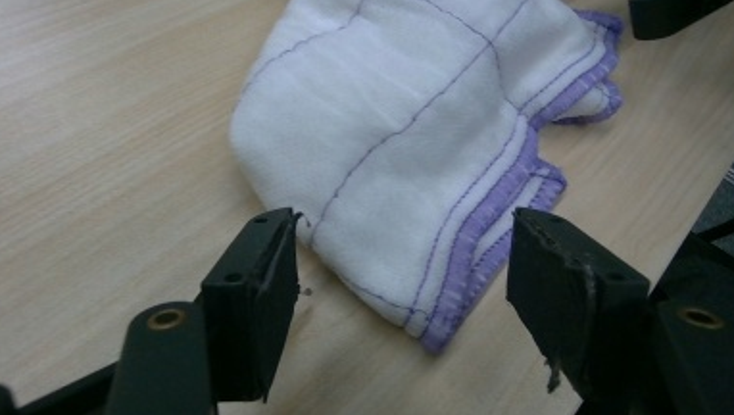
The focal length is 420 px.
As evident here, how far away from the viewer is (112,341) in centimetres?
10.6

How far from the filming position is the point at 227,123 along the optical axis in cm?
14.5

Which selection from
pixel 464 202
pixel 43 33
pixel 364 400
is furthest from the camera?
pixel 43 33

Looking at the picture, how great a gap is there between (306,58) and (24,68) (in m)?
0.105

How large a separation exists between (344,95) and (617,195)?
0.344 ft

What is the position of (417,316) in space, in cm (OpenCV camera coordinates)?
(1.3, 2.8, 10.9)

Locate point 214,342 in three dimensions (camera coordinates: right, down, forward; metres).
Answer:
(-0.024, 0.021, 0.066)

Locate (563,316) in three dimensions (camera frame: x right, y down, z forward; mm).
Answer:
(35, 19, 73)

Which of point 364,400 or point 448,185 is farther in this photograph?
point 448,185

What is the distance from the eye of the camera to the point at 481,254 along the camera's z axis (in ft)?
0.407

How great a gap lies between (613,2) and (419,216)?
182mm

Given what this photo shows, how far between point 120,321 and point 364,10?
118 millimetres

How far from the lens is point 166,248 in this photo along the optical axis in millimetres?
120

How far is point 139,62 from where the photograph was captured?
0.155 meters

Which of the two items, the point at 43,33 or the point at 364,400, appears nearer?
the point at 364,400

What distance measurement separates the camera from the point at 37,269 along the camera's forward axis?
113 mm

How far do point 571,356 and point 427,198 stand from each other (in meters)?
0.061

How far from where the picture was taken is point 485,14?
133 mm

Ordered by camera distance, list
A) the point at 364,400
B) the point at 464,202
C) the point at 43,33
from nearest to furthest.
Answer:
the point at 364,400, the point at 464,202, the point at 43,33

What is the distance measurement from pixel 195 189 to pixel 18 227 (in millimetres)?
48

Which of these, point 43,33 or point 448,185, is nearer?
point 448,185

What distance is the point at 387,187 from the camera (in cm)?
11.6

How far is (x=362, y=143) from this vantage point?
0.116 meters
